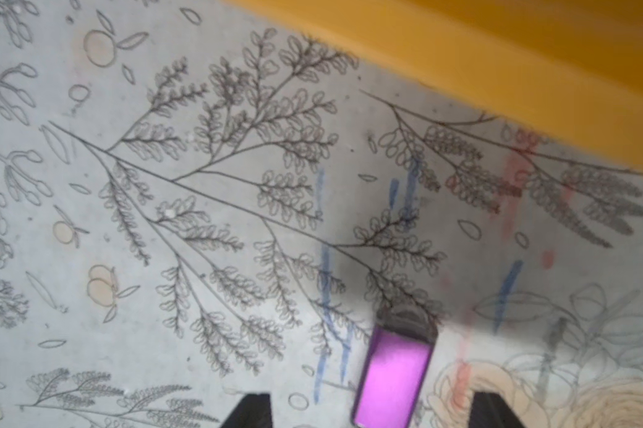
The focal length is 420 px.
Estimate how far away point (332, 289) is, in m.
0.119
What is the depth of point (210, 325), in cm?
12.8
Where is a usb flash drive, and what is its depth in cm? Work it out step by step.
Pixel: (398, 352)
Opposite edges: (359, 382), (417, 399)
Span in the image = √((417 - 359)² + (399 - 382)²) = 60 px
Real span ≈ 1.7 cm
Distance from the camera = focal length · real span / span in the image = 420 · 1.7 / 60 = 11.9 cm
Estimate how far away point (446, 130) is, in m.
0.103
